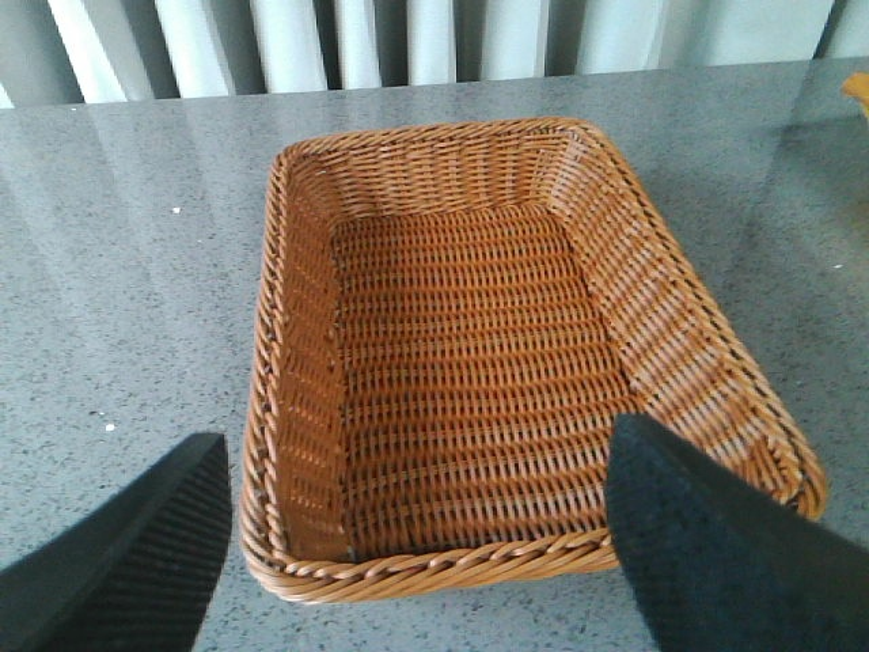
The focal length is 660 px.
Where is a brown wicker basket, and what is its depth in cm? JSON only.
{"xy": [481, 291], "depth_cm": 44.2}
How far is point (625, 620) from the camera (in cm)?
30.2
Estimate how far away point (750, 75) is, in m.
0.703
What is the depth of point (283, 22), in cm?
64.9
